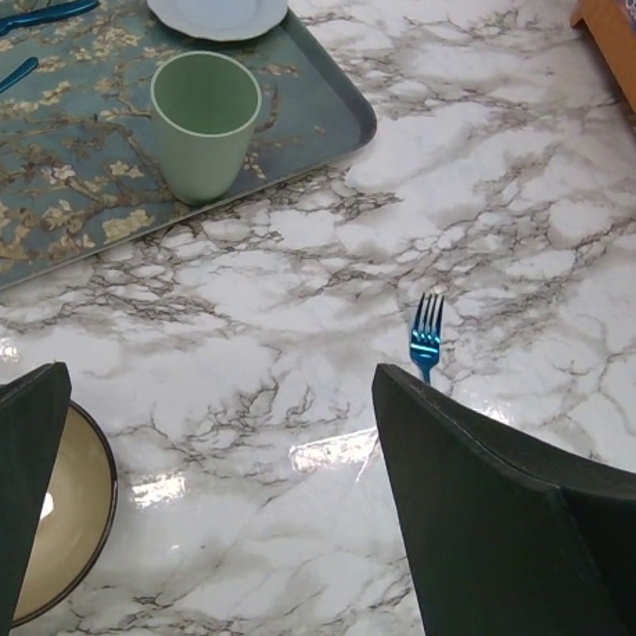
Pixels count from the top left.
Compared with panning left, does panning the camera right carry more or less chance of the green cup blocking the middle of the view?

less

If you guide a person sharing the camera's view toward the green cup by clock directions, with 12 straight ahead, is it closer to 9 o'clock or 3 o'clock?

9 o'clock

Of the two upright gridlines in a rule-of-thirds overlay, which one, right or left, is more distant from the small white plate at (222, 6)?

right

